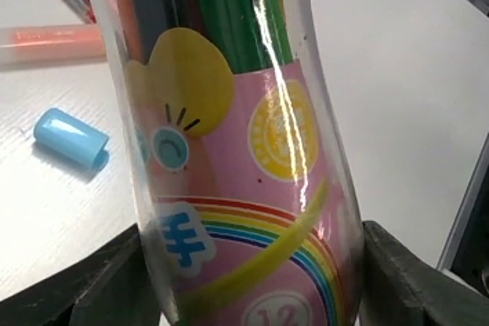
**Question:** Hey, how wide's the blue eraser at (61, 131)?
**Answer:** 24 millimetres

**Question:** The length of the blue eraser at (61, 131) is what?
**Answer:** 48 millimetres

